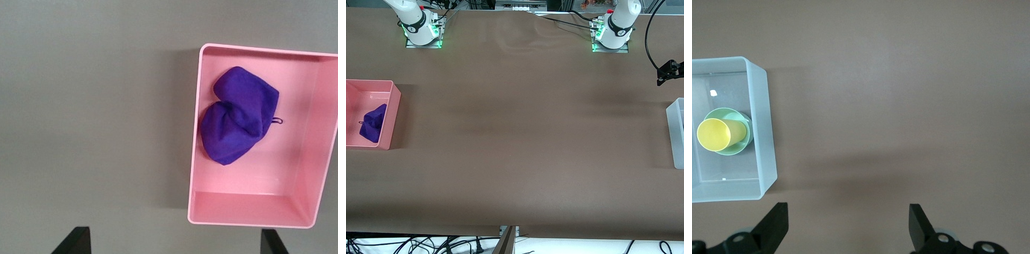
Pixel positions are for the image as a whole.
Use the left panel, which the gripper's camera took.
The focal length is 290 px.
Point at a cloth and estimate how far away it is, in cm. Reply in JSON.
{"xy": [237, 124], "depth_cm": 53.4}
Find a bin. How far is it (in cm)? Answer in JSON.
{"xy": [255, 218], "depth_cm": 55.3}
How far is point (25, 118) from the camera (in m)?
0.562
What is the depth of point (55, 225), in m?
0.645
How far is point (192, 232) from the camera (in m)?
0.661
